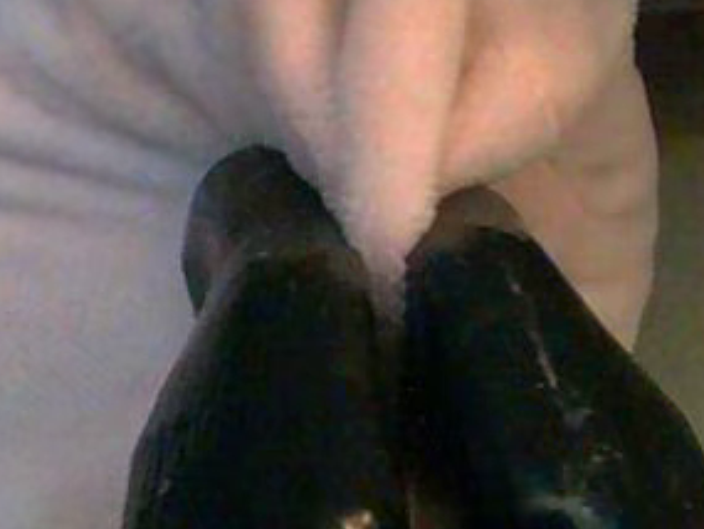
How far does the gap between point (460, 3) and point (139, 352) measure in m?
0.050

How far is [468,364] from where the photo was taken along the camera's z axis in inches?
2.60

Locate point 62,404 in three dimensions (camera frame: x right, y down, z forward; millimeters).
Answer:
(-31, 15, 107)

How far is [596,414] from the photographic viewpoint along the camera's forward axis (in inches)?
2.47

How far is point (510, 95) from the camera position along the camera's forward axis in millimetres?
90

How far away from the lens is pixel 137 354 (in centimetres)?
10.7

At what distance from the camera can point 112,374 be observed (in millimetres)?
107

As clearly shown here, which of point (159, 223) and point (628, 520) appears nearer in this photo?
point (628, 520)

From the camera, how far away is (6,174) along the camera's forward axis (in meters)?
0.109

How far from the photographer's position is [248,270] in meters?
0.070

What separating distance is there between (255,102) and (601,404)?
0.144 feet

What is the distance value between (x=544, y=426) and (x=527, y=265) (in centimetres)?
1.3

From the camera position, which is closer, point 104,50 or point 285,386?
point 285,386

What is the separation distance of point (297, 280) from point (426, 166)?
0.058 ft

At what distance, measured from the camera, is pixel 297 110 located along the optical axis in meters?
0.085

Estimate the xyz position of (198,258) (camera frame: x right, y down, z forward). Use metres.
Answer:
(-0.013, -0.001, 0.086)

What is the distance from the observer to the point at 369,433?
0.201 ft

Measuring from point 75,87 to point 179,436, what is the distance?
54 millimetres

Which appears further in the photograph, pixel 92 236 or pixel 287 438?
pixel 92 236

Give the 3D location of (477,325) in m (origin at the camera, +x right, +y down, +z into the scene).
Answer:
(0.008, 0.004, 0.067)

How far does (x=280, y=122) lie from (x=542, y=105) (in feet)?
0.079
